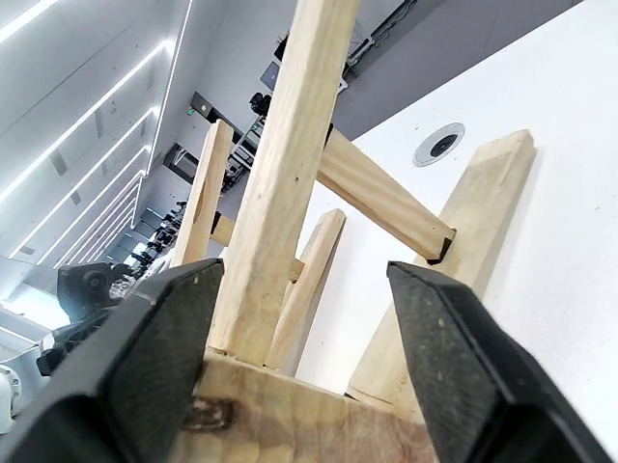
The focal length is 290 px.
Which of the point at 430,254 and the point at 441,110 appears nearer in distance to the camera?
the point at 430,254

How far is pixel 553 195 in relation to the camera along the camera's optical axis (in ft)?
0.601

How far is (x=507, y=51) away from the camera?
0.323 meters

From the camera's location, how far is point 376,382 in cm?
16.4

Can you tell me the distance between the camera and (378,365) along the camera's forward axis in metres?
0.170

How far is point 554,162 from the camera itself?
0.645 feet

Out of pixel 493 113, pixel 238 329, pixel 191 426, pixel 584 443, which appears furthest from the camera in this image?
pixel 493 113

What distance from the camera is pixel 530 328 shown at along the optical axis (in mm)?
149

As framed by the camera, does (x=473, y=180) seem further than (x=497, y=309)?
Yes

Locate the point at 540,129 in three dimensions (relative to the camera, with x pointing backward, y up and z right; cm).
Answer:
(-22.3, 9.1, 17.8)

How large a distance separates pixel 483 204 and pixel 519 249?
0.118 ft

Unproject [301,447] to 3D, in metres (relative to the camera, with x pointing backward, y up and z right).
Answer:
(-0.086, -0.058, -0.002)

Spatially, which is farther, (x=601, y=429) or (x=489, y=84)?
(x=489, y=84)

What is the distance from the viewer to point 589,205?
163mm

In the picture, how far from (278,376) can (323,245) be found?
0.277 meters

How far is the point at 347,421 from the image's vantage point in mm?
96

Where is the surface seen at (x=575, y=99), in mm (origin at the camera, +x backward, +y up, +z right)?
(-215, 110, 199)

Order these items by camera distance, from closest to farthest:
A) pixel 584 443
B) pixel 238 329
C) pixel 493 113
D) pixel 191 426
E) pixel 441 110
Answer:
pixel 584 443, pixel 191 426, pixel 238 329, pixel 493 113, pixel 441 110

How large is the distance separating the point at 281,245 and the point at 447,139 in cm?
27.9

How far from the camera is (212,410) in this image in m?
0.075

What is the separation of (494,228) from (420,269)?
13.3cm

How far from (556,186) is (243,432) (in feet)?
0.730

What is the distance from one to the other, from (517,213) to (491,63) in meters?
0.248
